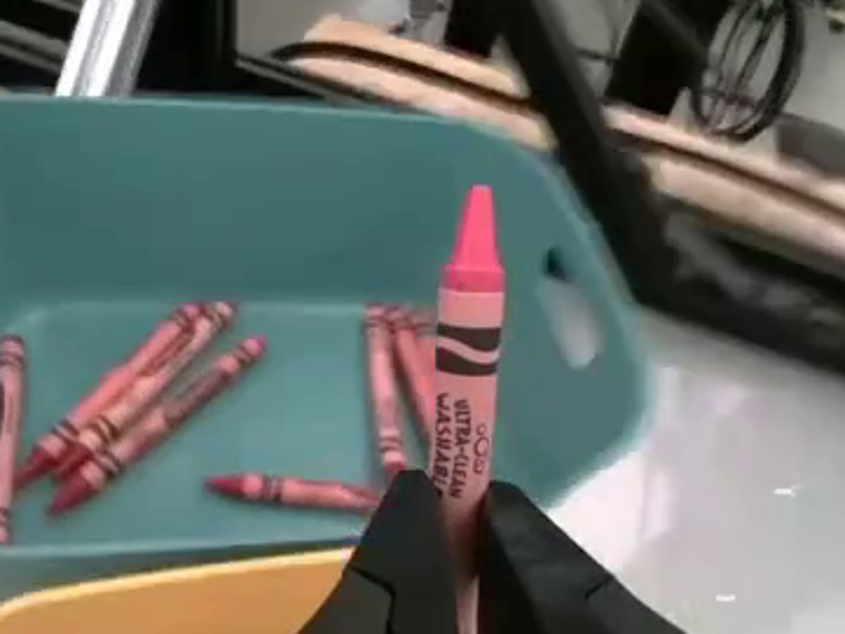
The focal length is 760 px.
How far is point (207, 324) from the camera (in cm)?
27.1
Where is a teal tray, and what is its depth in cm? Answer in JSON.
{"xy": [59, 214], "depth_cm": 25.0}
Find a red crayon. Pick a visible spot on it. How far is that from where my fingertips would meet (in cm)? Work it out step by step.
Where the fingertips would meet: at (457, 517), depth ≈ 10.9 cm
Red crayon: at (174, 410), depth ≈ 24.9 cm
Ahead = object depth - fingertip depth = 24.9 - 10.9 = 14.0 cm
Right of the fingertips ≈ -8.0 cm
Down from the fingertips ≈ -1.1 cm
Total distance = √(ahead² + right² + down²) = √(14.0² + (-8.0)² + (-1.1)²) = 16.2 cm
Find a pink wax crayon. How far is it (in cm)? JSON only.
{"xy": [469, 305], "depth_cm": 9.8}
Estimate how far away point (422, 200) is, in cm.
27.4
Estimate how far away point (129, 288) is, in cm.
27.5
